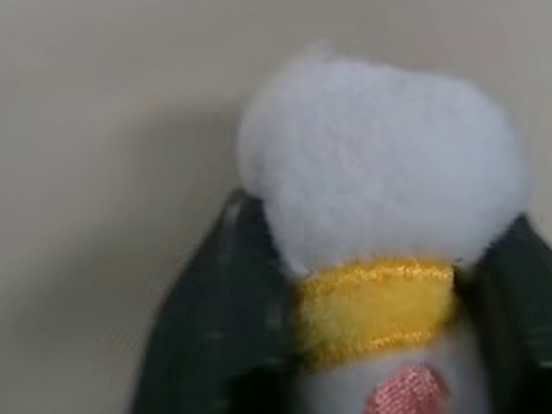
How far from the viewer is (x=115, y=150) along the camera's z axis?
10.6 centimetres

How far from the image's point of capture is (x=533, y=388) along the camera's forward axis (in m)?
0.064

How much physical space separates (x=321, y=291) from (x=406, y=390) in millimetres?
14

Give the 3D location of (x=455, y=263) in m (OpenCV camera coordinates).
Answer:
(0.020, 0.006, 0.072)

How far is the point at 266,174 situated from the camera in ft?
0.256

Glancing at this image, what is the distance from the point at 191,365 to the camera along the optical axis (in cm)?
6.4

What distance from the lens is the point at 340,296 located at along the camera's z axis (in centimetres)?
7.1

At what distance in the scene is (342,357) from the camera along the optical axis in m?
0.071

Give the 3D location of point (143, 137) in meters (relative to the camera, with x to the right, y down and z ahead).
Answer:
(-0.022, -0.012, 0.107)

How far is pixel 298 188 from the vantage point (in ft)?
0.243

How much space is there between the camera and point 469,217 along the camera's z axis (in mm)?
72

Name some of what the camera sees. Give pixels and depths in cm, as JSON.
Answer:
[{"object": "small white plush charm", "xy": [378, 186], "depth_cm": 7.2}]

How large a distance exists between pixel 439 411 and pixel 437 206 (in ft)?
0.071
